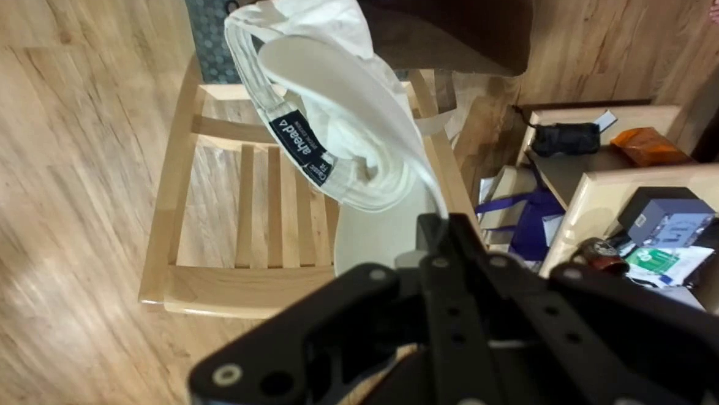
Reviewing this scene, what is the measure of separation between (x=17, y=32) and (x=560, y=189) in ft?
5.004

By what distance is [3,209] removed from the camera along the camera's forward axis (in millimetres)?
1498

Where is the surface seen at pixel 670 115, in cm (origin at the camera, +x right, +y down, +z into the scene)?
(102.5, -28.7, 146.8)

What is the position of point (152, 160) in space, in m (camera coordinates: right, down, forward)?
(-0.662, -0.135, 1.443)

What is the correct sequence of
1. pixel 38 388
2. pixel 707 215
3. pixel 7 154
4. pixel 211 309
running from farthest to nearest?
pixel 38 388, pixel 7 154, pixel 707 215, pixel 211 309

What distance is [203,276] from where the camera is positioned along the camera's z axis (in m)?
0.607

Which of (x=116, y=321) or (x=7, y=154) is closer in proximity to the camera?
(x=7, y=154)

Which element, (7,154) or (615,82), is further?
(615,82)

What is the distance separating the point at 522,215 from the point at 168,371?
1830 millimetres

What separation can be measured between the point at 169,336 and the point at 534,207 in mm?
1656

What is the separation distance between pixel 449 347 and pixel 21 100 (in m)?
1.553

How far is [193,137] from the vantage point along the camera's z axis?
2.522ft

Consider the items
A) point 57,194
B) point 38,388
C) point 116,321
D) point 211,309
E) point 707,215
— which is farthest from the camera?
point 38,388

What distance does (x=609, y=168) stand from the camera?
1388mm

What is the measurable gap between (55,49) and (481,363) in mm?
1445

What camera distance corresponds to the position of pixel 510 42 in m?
0.469

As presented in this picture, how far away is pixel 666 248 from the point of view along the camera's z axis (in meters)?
1.213

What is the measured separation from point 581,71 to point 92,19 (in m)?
1.439

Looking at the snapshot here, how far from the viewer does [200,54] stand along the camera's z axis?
79.2 centimetres

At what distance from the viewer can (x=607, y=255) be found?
1.233 m

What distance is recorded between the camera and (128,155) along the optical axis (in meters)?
1.422

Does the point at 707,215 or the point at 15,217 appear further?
the point at 15,217

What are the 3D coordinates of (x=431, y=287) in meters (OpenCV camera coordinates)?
(0.018, 0.022, 0.115)
